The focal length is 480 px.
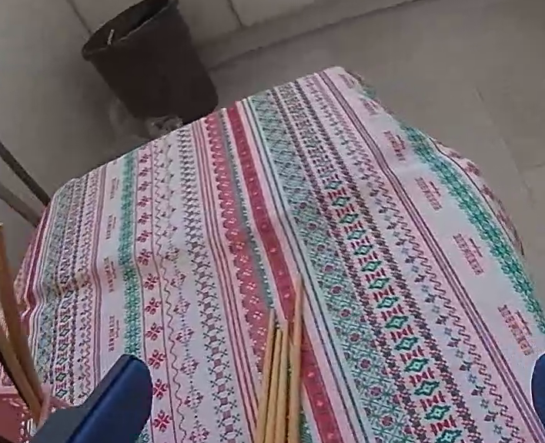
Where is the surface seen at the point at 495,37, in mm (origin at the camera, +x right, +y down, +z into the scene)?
(482, -415, 913)

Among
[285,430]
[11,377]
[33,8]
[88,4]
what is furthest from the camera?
[88,4]

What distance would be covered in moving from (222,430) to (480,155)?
24.04 inches

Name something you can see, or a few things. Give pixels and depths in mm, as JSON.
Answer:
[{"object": "basket", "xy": [9, 416], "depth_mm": 296}, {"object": "dark bin", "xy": [151, 58], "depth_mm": 967}]

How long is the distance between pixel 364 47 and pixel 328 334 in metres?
0.918

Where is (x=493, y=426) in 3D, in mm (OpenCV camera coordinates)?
(126, 121, 238)

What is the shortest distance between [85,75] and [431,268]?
110.0 centimetres

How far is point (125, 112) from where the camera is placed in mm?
1108

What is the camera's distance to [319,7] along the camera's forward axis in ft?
3.766

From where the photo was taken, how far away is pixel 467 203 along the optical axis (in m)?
0.351

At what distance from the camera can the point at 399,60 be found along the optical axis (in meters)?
0.984

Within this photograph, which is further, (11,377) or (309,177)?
(309,177)

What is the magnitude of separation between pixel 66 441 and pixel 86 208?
1.746 ft

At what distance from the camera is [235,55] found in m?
1.262

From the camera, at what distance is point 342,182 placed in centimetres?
40.6

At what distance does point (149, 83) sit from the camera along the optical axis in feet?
3.309

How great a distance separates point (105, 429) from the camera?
9.1cm

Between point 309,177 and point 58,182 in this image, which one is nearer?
point 309,177
